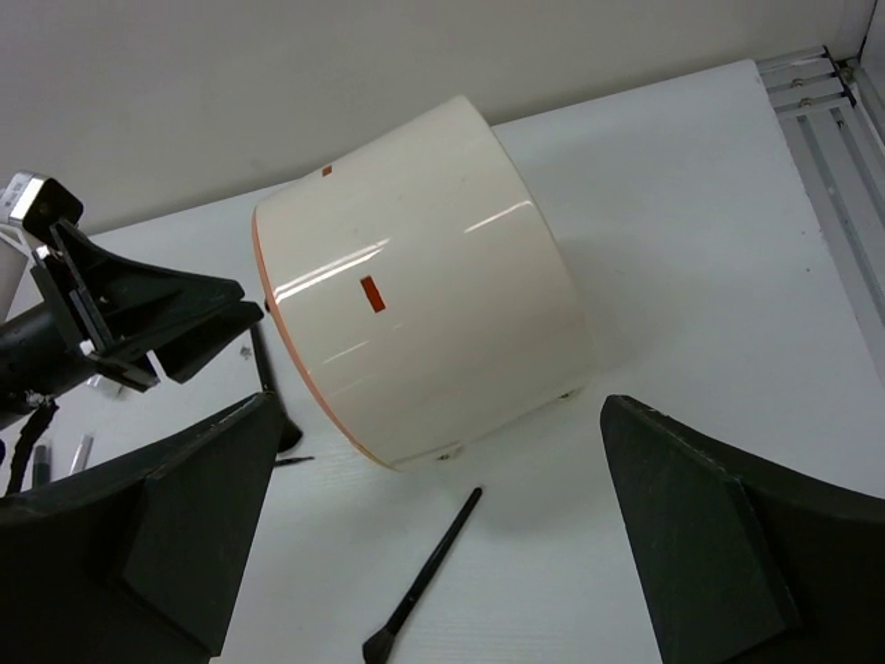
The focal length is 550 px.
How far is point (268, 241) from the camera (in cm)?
34.7
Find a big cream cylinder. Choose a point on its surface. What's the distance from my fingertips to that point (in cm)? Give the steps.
Where the fingertips would meet: pixel (437, 406), depth: about 14.9 cm
Big cream cylinder: pixel (425, 305), depth: about 31.3 cm
Forward = object depth - fingertip depth = 31.3 - 14.9 = 16.4 cm
Right of the fingertips: about -0.7 cm
Down from the fingertips: about -3.5 cm
Straight-line distance = sqrt(forward^2 + right^2 + down^2) = sqrt(16.4^2 + (-0.7)^2 + (-3.5)^2) = 16.8 cm
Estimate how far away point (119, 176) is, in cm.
76.1
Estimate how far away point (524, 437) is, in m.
0.495
